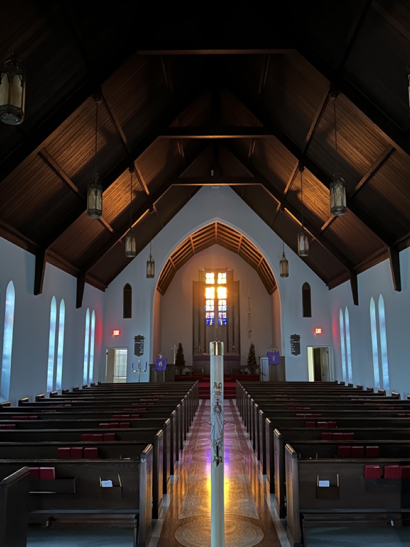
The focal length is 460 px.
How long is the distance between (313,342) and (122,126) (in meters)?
9.76

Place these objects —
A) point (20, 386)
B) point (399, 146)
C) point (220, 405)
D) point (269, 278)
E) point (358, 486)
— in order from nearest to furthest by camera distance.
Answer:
point (220, 405), point (358, 486), point (399, 146), point (20, 386), point (269, 278)

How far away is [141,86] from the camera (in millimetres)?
8300

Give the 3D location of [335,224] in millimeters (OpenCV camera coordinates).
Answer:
(3176, -1200, 11227)

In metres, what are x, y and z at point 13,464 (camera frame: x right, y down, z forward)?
(-1.38, 1.37, 3.33)

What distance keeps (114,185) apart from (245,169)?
196 inches

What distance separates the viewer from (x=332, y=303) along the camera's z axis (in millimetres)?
15162

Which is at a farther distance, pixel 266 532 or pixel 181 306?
pixel 181 306

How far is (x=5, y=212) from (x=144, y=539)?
247 inches

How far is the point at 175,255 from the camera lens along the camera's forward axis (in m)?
17.3

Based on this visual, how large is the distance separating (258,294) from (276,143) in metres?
10.3

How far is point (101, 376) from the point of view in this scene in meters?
15.1

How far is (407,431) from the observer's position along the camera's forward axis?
14.6 feet

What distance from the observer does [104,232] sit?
39.4 feet

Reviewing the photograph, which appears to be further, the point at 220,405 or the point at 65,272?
the point at 65,272

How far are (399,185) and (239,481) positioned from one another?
5553mm

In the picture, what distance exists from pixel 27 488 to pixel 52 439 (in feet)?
5.97

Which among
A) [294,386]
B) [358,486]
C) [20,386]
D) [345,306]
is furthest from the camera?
[345,306]

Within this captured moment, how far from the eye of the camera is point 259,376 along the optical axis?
18.1m

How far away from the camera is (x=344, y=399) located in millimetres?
7472

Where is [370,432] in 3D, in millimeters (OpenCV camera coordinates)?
(1661, 1598, 4572)

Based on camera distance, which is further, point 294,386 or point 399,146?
point 294,386

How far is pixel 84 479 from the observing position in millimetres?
3368
